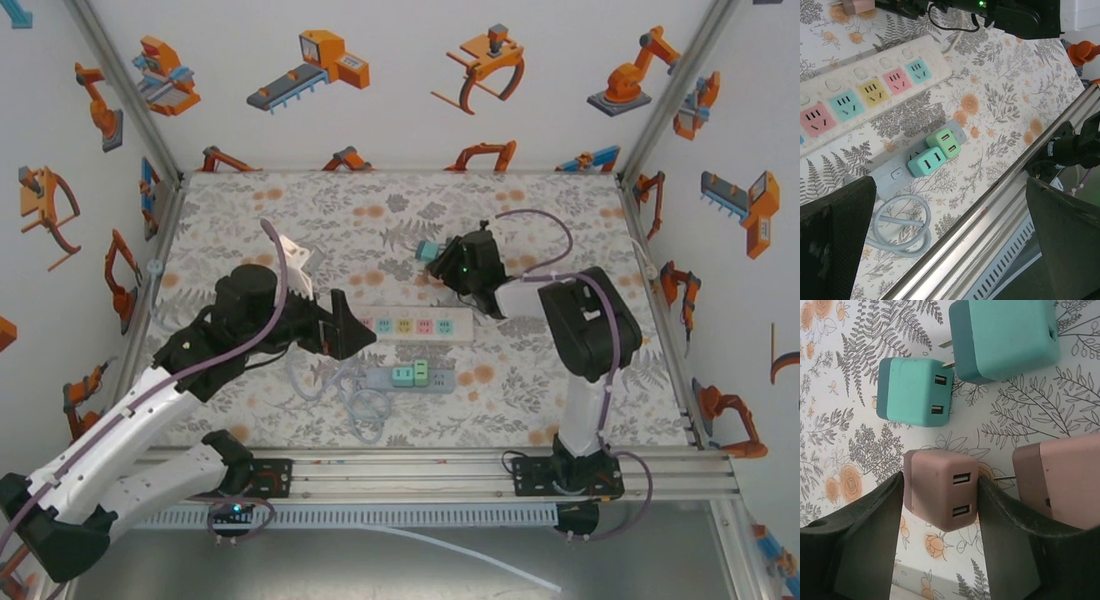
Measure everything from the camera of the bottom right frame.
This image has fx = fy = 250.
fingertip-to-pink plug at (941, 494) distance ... 1.0 inches
